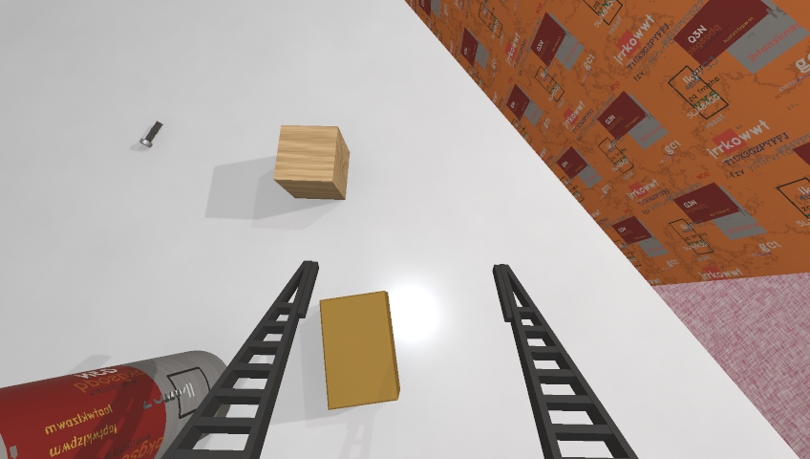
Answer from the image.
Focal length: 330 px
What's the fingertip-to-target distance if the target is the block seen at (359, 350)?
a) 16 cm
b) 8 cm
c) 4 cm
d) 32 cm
b)
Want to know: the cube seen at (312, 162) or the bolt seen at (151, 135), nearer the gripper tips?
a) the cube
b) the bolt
a)
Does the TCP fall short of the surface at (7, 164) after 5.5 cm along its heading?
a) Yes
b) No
a)
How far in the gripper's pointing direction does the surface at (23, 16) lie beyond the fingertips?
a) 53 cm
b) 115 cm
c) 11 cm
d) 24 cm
d)
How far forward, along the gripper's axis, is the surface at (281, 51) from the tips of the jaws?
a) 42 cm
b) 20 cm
b)
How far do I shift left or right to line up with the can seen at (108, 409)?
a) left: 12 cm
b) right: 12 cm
a)
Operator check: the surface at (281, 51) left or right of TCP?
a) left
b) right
a)
